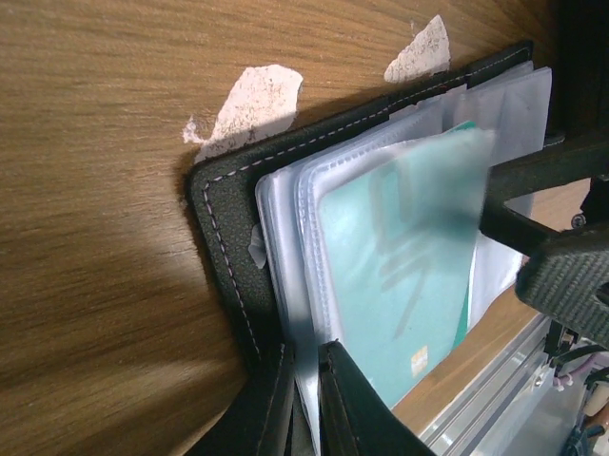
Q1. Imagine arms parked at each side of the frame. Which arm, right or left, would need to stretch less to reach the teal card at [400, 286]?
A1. Right

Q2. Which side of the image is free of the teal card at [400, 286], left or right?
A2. Left

